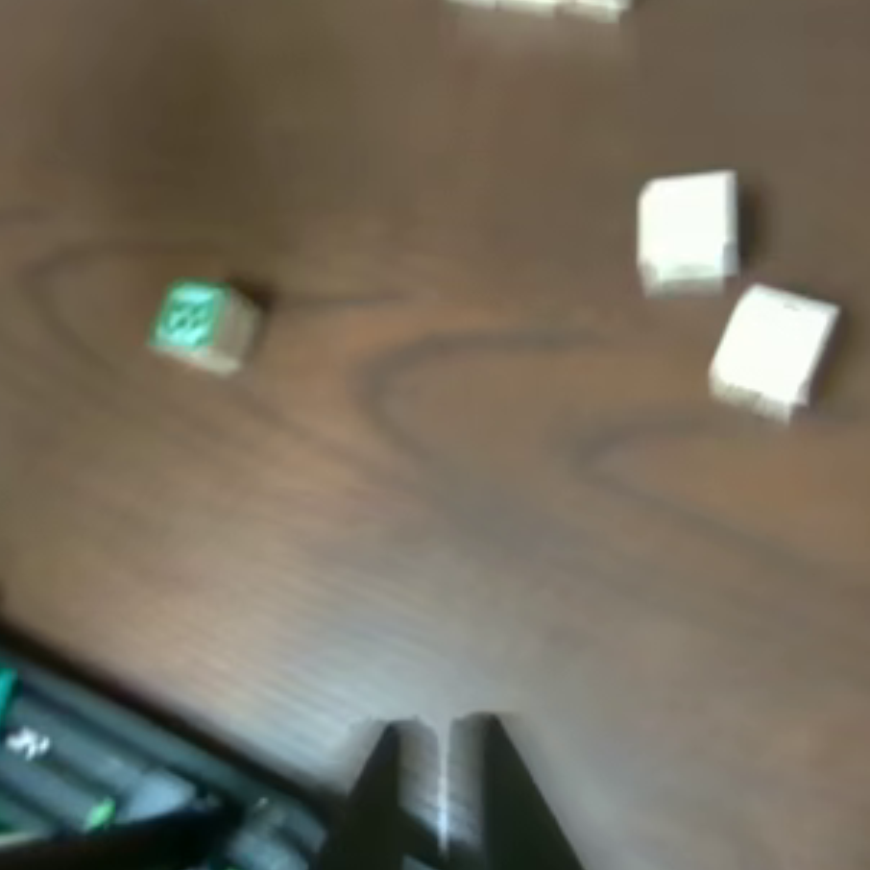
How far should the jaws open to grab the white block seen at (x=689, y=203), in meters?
0.034 meters.
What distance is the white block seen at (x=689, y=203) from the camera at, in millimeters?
344 millimeters.
